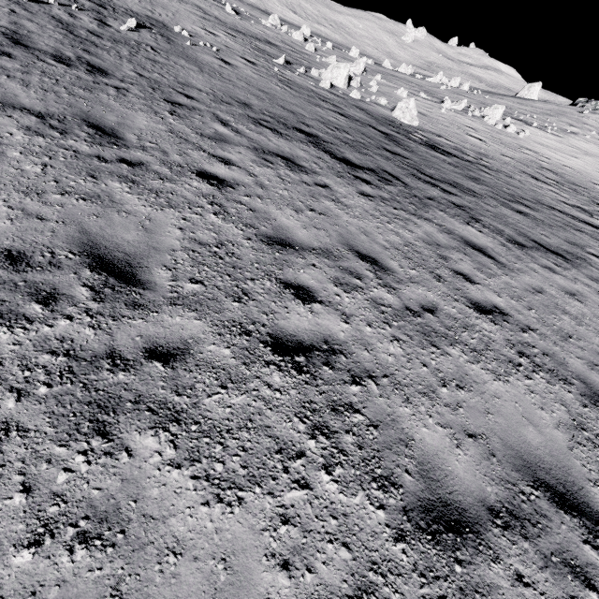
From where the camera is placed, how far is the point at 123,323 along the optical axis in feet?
10.2

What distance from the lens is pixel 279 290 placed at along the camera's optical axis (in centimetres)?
421

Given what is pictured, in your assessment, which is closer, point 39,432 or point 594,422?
point 39,432

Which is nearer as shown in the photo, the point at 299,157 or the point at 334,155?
the point at 299,157

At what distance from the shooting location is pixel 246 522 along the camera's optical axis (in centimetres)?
226

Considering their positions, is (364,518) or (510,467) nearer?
(364,518)

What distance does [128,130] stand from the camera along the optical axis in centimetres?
618

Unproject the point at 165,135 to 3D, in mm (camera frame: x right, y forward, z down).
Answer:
(-2950, 6578, -3608)

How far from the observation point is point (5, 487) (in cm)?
199

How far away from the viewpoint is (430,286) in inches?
222

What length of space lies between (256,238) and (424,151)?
1332 centimetres

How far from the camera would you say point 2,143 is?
4.55m

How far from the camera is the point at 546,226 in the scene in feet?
38.5

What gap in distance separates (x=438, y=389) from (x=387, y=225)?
429cm

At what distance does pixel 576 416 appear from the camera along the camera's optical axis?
14.3 feet

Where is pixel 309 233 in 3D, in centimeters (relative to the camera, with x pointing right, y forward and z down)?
(18, 558, -123)

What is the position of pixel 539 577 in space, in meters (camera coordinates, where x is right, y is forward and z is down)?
(2.13, 2.65, 2.46)

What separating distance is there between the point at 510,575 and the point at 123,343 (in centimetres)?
407

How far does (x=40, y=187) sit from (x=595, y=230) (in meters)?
19.9

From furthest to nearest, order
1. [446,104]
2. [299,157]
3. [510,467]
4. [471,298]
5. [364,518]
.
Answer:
1. [446,104]
2. [299,157]
3. [471,298]
4. [510,467]
5. [364,518]

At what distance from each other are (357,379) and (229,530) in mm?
1950

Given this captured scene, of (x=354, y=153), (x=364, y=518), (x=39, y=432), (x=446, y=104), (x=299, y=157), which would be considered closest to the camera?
(x=39, y=432)

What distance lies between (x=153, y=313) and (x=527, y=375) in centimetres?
544
